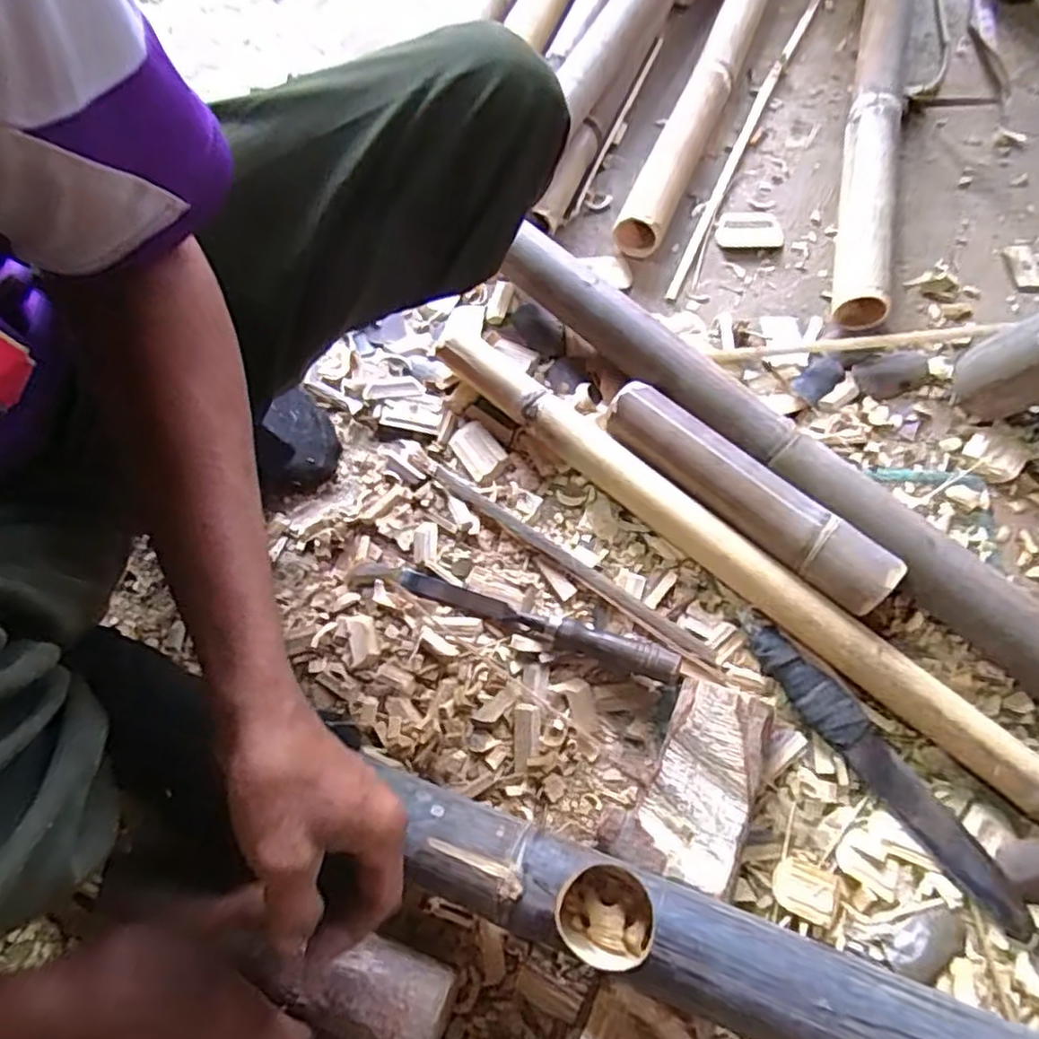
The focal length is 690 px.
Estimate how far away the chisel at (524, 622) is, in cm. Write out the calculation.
Edges: (399, 585), (681, 670)
Actual size ≈ 24.3 cm
Size in the image = sqrt((681 - 399)^2 + (670 - 585)^2) = 295 px
Distance from the camera = focal length * actual size / size in the image = 690 * 24.3 / 295 = 56.8 cm
